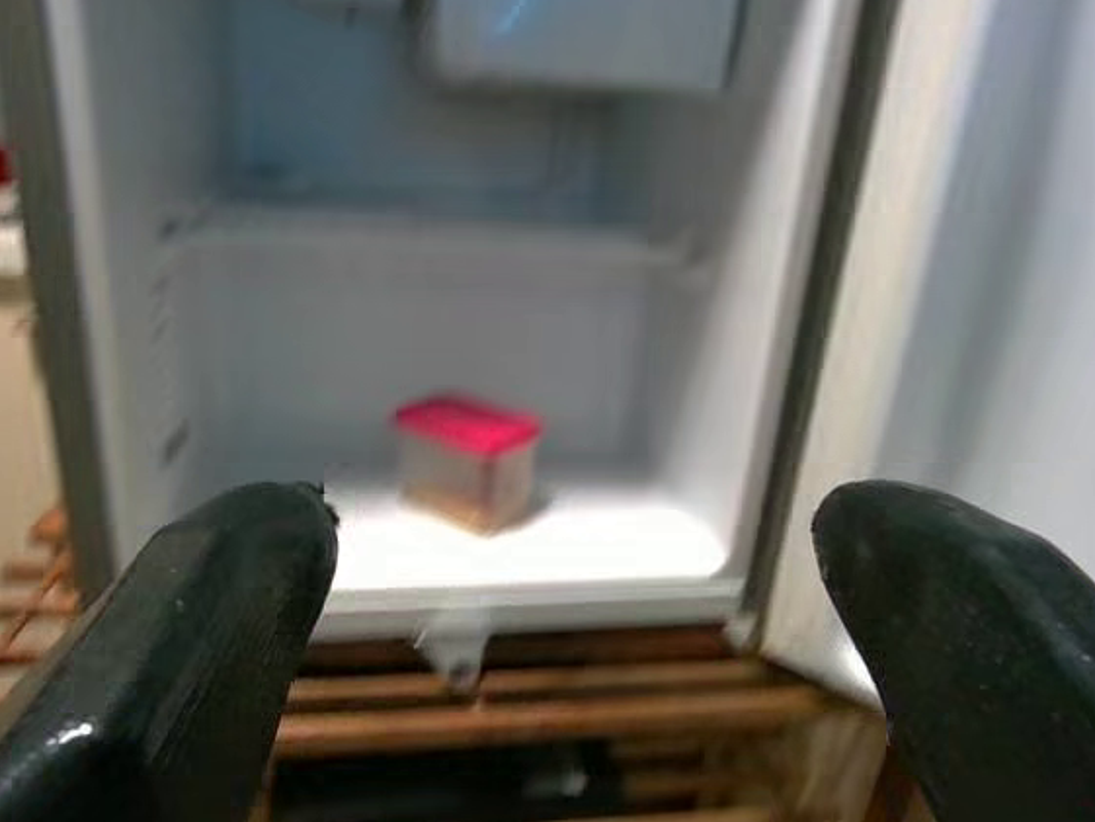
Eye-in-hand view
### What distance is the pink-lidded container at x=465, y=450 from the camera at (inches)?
19.5 inches.

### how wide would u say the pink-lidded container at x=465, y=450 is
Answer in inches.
3.4 inches.

